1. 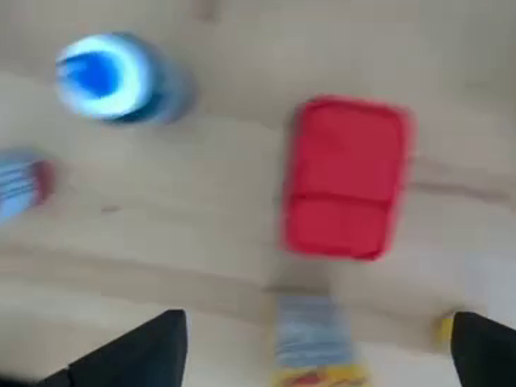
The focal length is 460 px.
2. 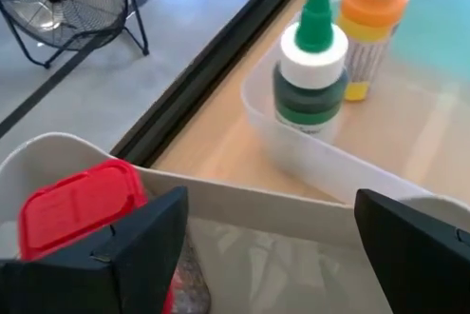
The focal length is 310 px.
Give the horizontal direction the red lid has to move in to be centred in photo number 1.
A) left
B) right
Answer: A
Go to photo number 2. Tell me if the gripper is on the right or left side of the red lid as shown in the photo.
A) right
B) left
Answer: A
